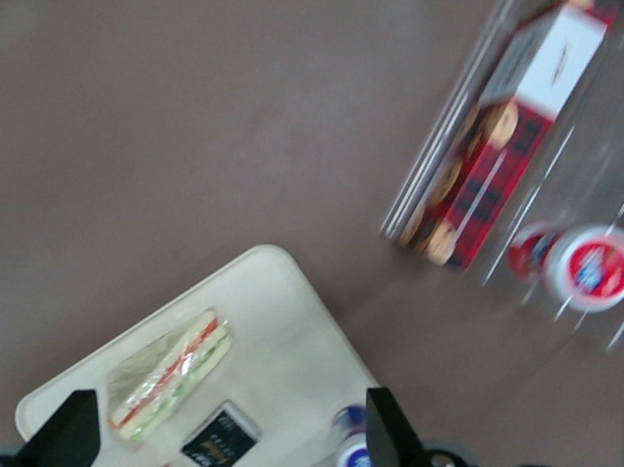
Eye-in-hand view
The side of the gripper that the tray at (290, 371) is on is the right.
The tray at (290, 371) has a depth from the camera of 51.5 centimetres.
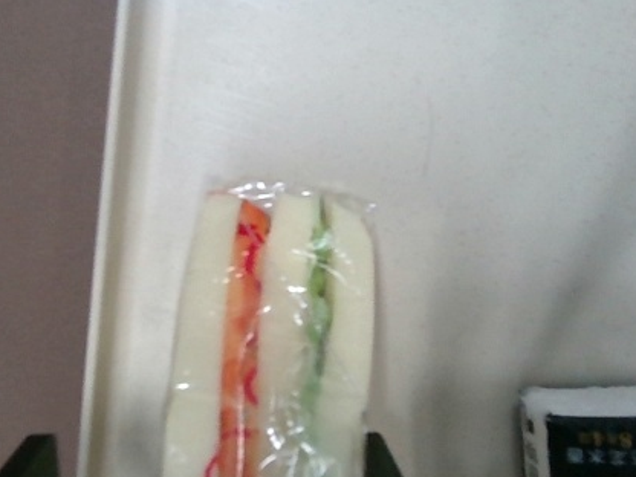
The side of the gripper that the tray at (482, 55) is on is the right.
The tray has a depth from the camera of 16.3 centimetres.
